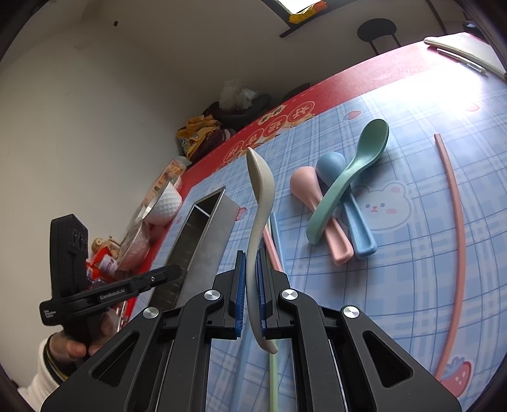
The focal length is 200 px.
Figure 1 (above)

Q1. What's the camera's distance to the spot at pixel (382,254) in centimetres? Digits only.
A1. 11.3

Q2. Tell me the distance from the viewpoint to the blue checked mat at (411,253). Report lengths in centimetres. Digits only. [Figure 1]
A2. 9.4

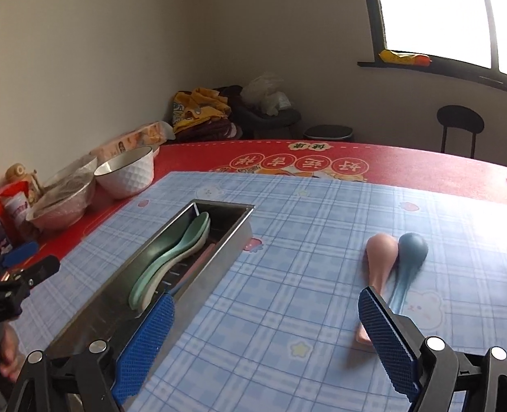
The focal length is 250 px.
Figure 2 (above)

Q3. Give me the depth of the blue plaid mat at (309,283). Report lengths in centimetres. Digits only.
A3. 22.7

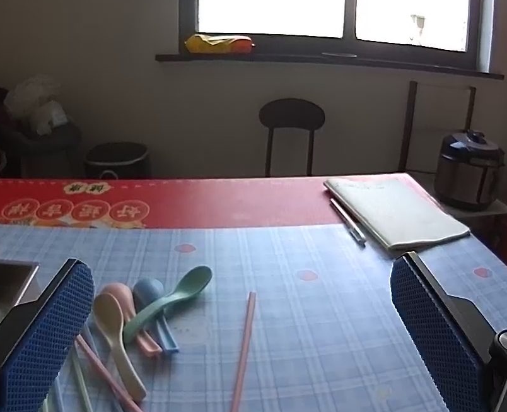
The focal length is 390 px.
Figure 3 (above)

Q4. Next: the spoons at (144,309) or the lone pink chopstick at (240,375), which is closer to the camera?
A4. lone pink chopstick

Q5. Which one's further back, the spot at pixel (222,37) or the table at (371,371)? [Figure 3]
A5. spot at pixel (222,37)

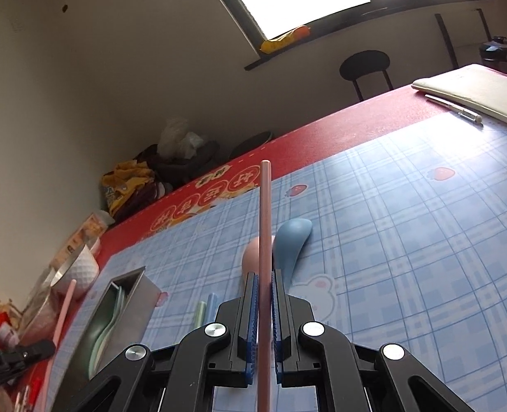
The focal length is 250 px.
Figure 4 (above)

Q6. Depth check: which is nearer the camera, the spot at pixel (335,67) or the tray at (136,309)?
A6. tray at (136,309)

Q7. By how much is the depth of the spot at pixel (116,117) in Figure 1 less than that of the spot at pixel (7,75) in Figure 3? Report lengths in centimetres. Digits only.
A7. 45.4

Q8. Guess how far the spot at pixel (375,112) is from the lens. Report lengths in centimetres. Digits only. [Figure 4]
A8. 39.4

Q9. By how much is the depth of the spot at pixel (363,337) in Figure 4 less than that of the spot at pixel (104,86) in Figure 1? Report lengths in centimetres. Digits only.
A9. 60.9

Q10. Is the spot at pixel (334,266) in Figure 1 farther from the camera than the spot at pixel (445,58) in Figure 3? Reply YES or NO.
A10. NO.

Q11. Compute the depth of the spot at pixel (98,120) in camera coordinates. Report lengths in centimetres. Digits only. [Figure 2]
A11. 74.6

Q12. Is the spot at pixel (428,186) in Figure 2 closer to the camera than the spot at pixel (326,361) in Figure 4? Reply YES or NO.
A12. NO.

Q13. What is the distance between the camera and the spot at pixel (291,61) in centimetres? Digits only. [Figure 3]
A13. 139.1

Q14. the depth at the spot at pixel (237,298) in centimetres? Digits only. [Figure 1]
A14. 7.8

